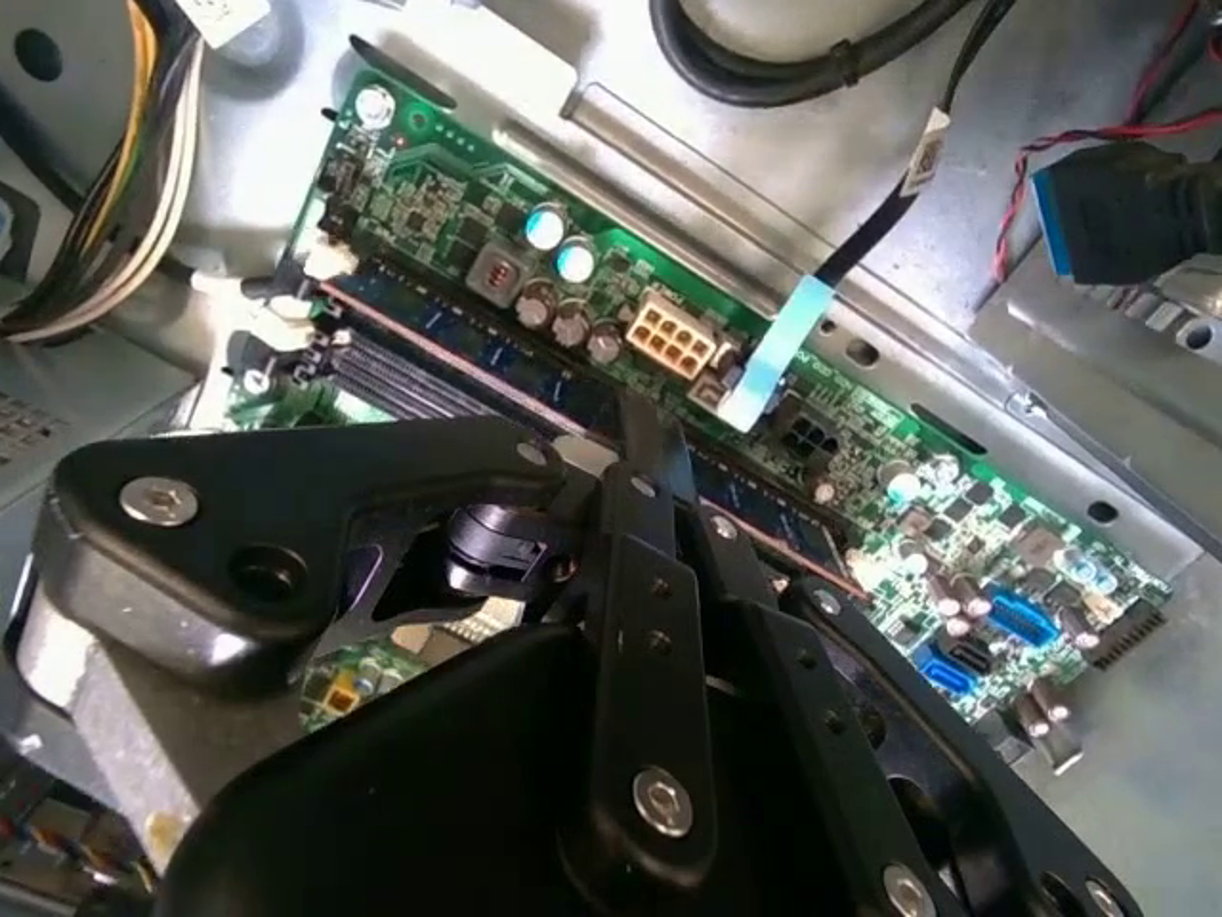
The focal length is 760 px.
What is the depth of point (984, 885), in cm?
8.1
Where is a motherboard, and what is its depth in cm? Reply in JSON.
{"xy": [472, 291], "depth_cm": 17.2}
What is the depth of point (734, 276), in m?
0.18
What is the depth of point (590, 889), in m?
0.06
